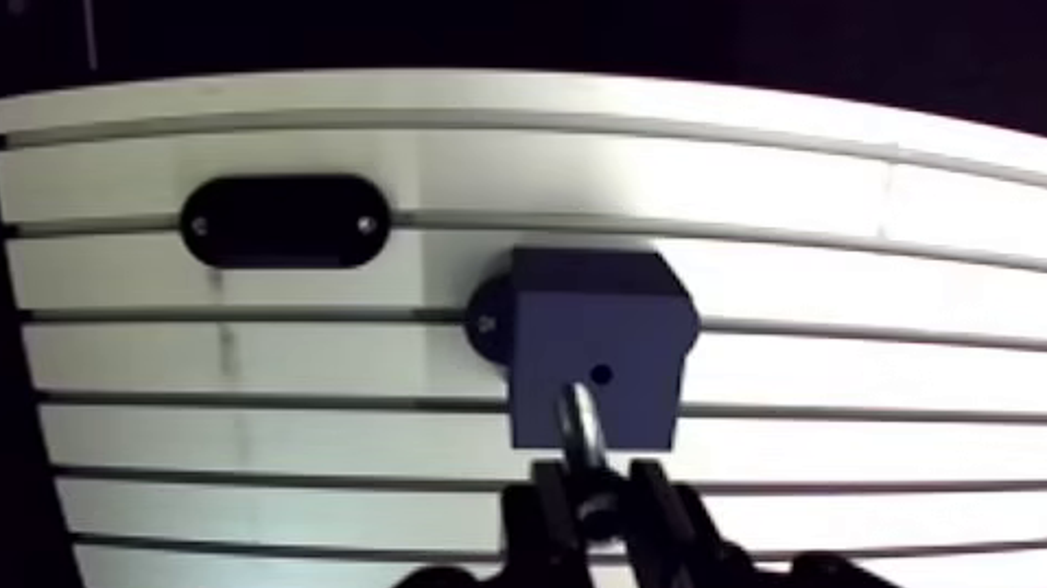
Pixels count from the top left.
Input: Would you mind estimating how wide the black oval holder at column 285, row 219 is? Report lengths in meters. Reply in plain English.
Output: Measured across, the black oval holder at column 285, row 219 comes to 0.045 m.
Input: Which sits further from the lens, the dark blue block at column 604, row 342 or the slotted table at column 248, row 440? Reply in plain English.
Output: Between the slotted table at column 248, row 440 and the dark blue block at column 604, row 342, the greater distance from the camera belongs to the slotted table.
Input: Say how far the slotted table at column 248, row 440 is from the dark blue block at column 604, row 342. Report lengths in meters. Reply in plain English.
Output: A straight line from the slotted table at column 248, row 440 to the dark blue block at column 604, row 342 would be 0.212 m long.
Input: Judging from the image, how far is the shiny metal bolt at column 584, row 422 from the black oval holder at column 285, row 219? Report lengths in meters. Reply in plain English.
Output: Measured in 3D, the distance from the shiny metal bolt at column 584, row 422 to the black oval holder at column 285, row 219 is 0.243 m.
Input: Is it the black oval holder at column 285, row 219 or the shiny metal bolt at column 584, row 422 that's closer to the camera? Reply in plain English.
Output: Measured from the camera, the closer of the black oval holder at column 285, row 219 and the shiny metal bolt at column 584, row 422 is the shiny metal bolt.
